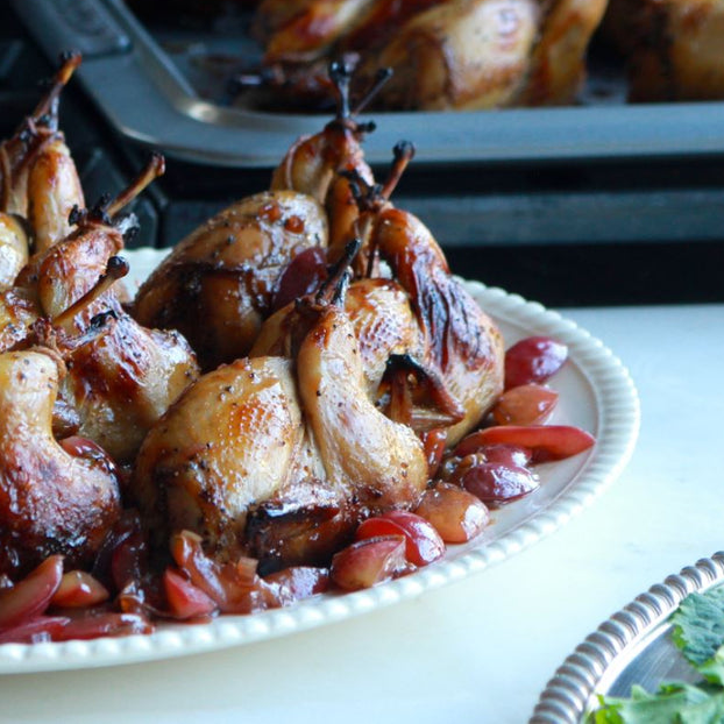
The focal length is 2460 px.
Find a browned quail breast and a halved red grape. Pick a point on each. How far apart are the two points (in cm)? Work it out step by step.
Browned quail breast: pixel (277, 453), depth: about 69.7 cm
Halved red grape: pixel (532, 440), depth: about 76.6 cm
Difference across the image: about 8.4 cm
Depth difference = 76.6 - 69.7 = 6.9 cm
Total distance = sqrt(difference across the image^2 + depth difference^2) = sqrt(8.4^2 + 6.9^2) = 10.9 cm
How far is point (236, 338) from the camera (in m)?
0.787
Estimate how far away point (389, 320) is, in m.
0.758
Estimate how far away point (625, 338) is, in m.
0.946
